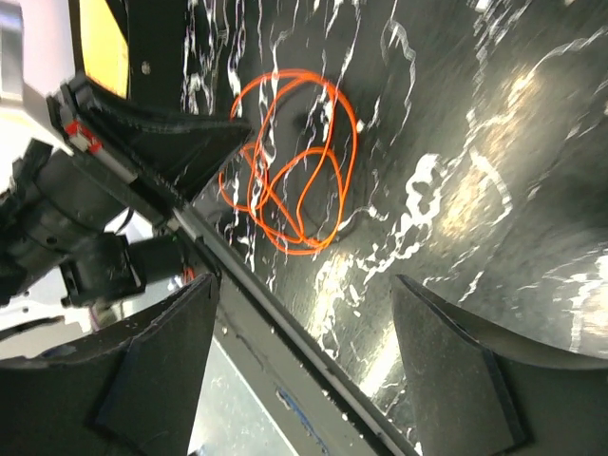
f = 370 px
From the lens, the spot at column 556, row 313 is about 183 mm away.
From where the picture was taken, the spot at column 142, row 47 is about 339 mm away.
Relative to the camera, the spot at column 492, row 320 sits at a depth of 210 mm.
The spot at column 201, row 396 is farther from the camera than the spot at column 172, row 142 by 377 mm.
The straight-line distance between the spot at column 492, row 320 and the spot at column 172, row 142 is 228 mm.
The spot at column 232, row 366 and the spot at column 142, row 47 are 388 mm apart.
